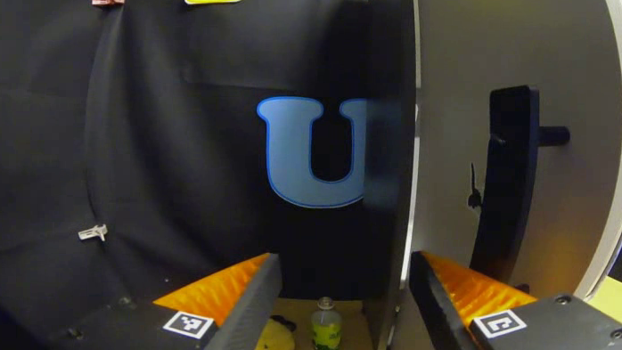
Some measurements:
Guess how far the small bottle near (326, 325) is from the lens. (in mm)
483 millimeters.

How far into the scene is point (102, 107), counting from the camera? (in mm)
585 millimeters.

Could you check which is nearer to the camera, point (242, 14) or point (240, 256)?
Point (242, 14).

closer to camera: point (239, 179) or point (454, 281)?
Point (454, 281).

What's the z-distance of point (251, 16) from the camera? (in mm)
590 millimeters.

